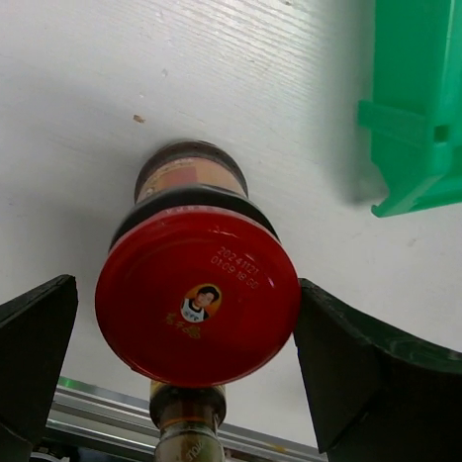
Is the red-capped dark jar at (195, 302) less than 1.2 centimetres away from the gripper tips or not?
1: No
2: Yes
1
